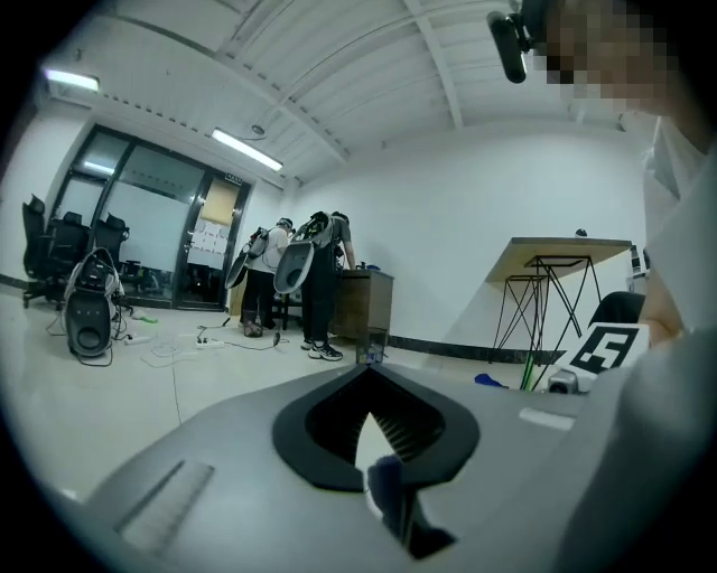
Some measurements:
How much farther from the viewer is pixel [238, 177] than pixel [259, 266]?
Answer: 0.80 m
Report the point-to-point distance between pixel [392, 171] and pixel [270, 158].
Answer: 1.82 m
How far does the camera sit from pixel [251, 303]?
Answer: 1.69 m
